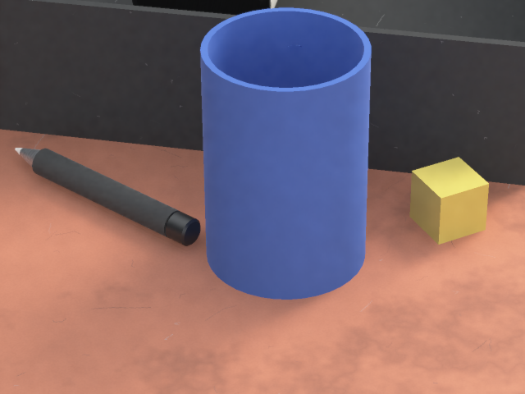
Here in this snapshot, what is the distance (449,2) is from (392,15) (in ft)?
0.116

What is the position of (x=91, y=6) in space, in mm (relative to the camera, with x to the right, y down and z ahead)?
(-81, -91, 872)

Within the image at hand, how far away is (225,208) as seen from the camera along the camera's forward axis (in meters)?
0.790

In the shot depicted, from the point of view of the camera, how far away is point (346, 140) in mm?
770

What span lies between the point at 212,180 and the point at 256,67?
5.9cm

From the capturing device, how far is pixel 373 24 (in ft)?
3.298

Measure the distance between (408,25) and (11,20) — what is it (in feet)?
0.766

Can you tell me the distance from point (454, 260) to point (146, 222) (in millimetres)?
142

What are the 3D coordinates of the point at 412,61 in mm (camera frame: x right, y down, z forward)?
(70, -63, 852)

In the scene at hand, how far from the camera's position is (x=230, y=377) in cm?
75.9

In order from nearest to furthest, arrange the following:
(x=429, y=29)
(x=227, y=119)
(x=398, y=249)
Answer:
(x=227, y=119), (x=398, y=249), (x=429, y=29)

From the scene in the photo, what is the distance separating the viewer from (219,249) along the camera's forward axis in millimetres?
807

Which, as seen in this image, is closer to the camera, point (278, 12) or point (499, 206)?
point (278, 12)

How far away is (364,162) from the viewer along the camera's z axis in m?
0.792

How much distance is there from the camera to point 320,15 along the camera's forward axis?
2.620 ft

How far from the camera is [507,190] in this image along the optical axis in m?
0.873

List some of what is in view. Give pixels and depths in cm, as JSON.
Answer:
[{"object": "cube", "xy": [449, 200], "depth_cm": 82.6}]

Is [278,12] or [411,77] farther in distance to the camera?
[411,77]
